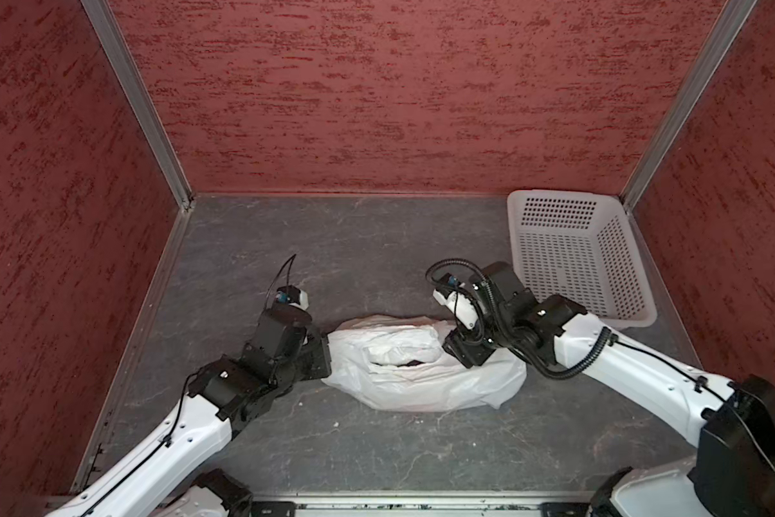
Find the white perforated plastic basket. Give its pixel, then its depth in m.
(586, 242), 1.144 m
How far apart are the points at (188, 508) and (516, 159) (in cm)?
99.2
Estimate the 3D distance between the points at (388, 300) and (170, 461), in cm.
61.7
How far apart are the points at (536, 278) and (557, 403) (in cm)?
28.6
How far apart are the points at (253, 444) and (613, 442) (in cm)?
65.7
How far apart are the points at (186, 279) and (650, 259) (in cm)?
114.1
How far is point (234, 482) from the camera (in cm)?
68.4
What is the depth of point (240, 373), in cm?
56.8
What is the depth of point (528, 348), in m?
0.60
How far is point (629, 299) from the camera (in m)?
0.97
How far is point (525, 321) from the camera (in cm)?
61.3
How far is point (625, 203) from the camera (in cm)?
127.1
